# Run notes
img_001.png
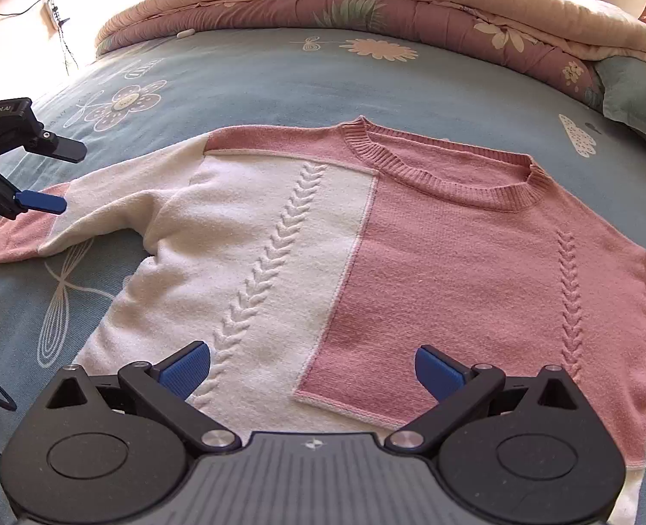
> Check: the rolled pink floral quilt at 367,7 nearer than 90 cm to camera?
yep
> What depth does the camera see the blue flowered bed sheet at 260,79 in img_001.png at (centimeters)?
About 41.9 cm.
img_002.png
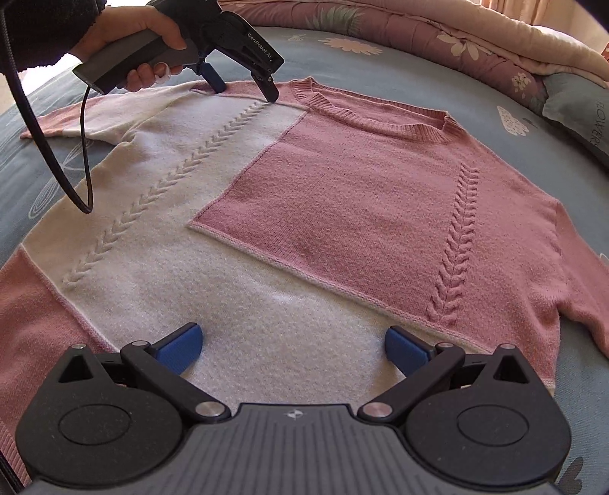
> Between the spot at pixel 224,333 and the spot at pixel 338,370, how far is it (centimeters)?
Roughly 6.4 cm in a straight line.
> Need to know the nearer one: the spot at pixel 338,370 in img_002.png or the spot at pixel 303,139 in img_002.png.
Looks like the spot at pixel 338,370 in img_002.png.
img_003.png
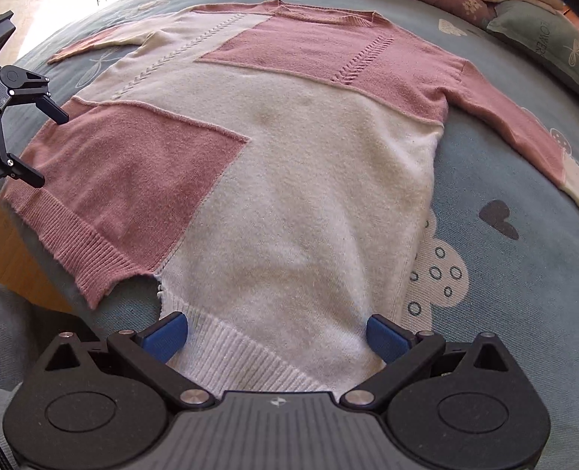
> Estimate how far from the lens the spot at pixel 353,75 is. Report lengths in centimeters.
Estimated at 25.1 cm.
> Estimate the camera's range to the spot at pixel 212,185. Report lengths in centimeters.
About 18.9 cm from the camera.
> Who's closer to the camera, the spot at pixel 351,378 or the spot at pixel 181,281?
It's the spot at pixel 351,378.
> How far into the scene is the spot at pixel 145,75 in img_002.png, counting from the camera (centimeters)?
Its depth is about 22.0 cm.
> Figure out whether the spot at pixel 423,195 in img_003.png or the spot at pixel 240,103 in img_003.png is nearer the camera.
The spot at pixel 423,195 in img_003.png sits closer.
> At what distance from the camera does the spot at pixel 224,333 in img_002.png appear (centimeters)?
14.7 cm from the camera.
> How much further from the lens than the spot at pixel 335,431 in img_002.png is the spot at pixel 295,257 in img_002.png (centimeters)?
12.6 cm.
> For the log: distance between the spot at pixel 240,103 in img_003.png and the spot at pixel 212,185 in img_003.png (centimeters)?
Roughly 9.5 cm in a straight line.
